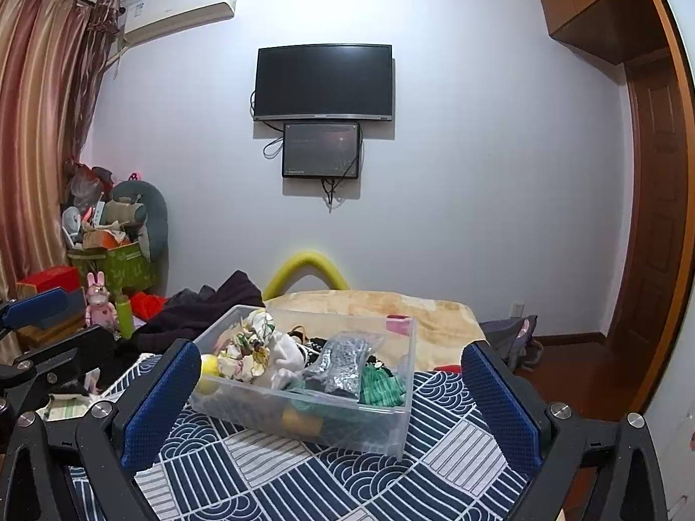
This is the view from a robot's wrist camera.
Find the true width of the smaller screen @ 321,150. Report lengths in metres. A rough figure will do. 0.38 metres, roughly.
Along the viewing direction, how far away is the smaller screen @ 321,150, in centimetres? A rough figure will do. Depth: 150 centimetres.
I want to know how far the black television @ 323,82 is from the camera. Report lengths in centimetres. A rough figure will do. 143 centimetres.
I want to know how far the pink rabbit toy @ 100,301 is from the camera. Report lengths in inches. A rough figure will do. About 37 inches.
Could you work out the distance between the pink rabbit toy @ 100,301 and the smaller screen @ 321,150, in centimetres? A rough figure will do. ~122 centimetres
